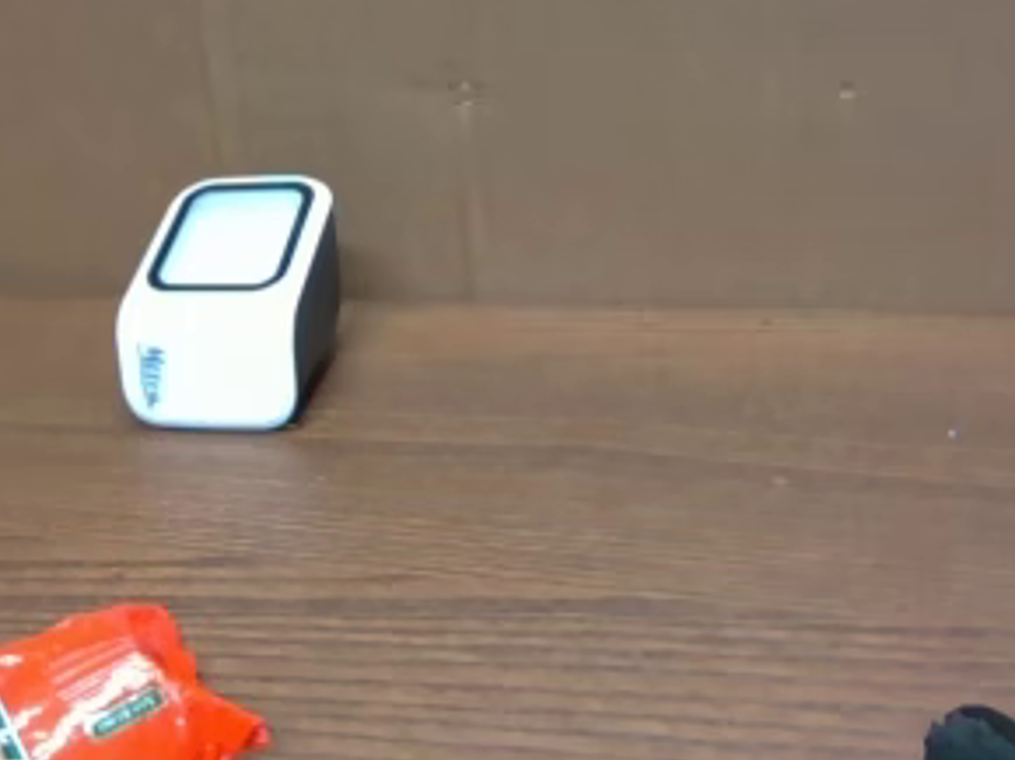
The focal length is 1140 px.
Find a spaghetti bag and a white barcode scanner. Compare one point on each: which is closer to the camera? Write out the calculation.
Spaghetti bag: pixel (47, 747), depth ≈ 31.7 cm
White barcode scanner: pixel (232, 292), depth ≈ 53.8 cm
Comparison: 31.7 < 53.8
Answer: spaghetti bag
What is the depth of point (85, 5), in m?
0.666
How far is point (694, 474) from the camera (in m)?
0.471
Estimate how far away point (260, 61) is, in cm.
64.4
